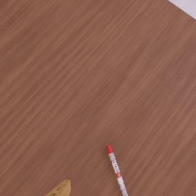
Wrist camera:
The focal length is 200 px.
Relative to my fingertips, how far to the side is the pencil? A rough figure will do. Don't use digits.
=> thirteen millimetres left
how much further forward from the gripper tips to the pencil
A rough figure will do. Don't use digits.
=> one hundred twenty-six millimetres
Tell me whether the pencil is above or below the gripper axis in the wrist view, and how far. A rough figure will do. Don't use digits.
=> seventy-eight millimetres down
